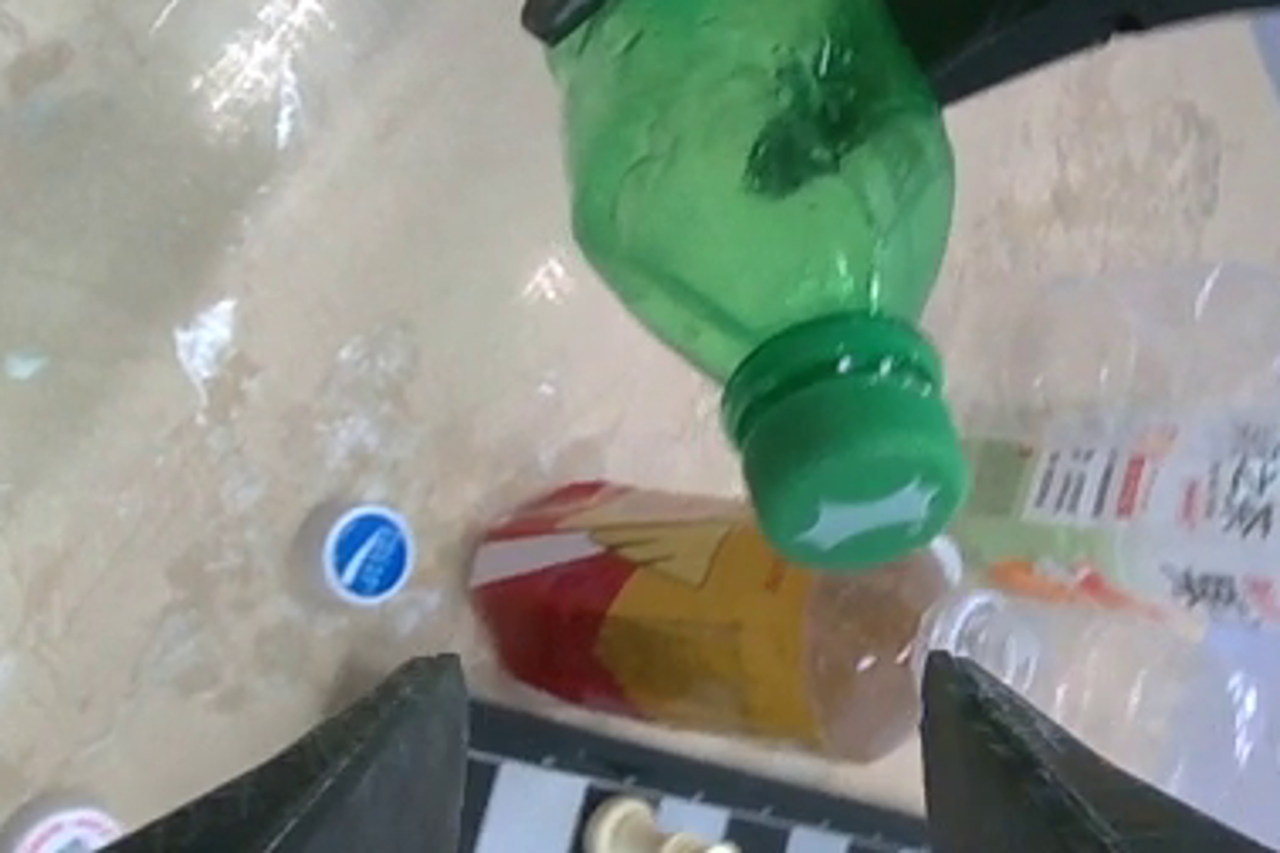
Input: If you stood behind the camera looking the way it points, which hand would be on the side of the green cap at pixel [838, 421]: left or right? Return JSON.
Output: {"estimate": "right"}
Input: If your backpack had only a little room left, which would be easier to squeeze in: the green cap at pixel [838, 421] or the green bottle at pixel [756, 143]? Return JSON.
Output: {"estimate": "the green cap"}
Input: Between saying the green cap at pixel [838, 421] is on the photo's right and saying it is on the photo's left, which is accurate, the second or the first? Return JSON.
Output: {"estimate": "the first"}
